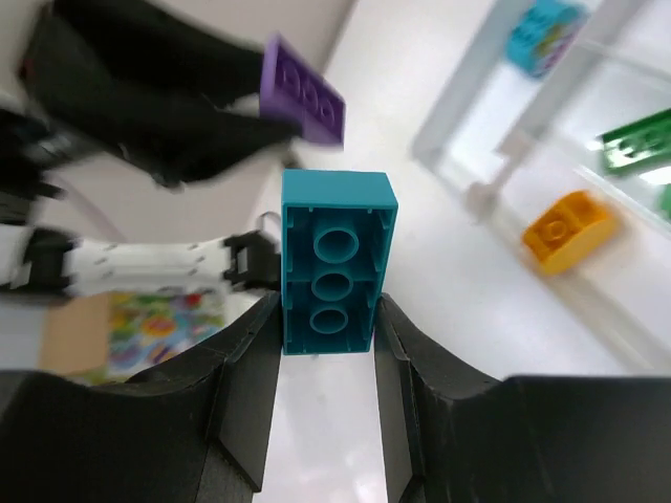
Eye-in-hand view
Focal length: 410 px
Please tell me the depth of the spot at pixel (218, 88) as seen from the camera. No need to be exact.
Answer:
23 centimeters
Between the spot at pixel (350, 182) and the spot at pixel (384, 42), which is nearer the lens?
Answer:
the spot at pixel (350, 182)
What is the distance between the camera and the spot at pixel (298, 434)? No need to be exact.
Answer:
62 centimeters
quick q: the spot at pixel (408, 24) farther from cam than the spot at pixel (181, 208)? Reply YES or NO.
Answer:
NO
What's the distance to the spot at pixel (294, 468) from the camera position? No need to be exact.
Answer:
62 centimeters
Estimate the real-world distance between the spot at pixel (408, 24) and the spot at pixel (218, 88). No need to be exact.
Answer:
39 centimeters
